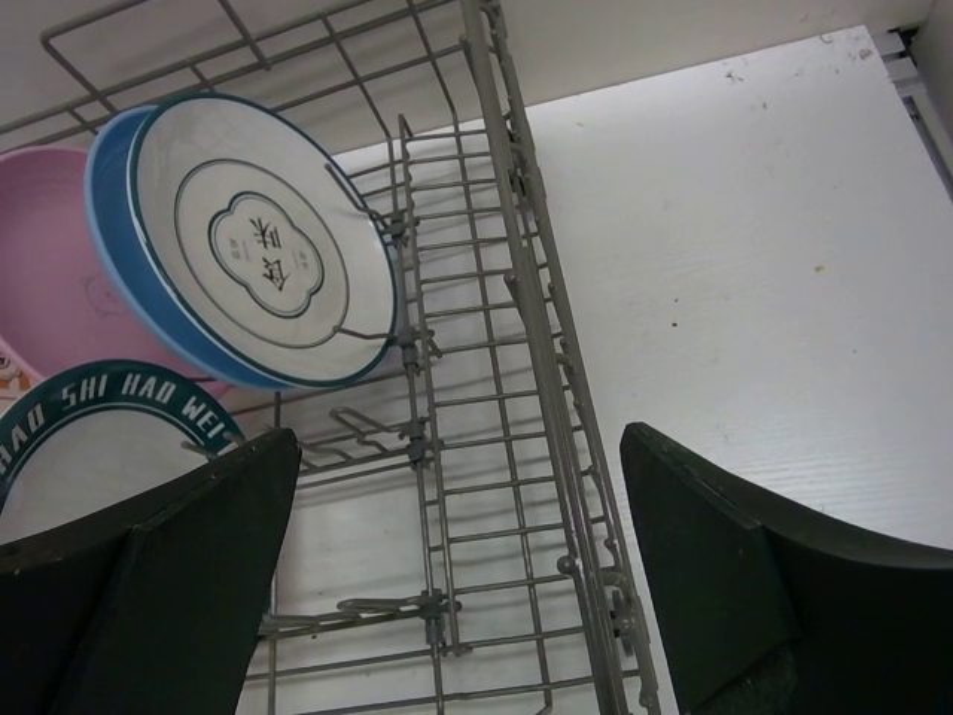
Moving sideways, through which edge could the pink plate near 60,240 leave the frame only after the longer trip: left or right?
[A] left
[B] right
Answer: [B] right
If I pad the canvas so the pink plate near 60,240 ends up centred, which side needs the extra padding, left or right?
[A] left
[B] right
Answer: [A] left
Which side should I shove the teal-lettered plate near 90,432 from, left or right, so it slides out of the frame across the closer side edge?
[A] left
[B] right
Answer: [B] right
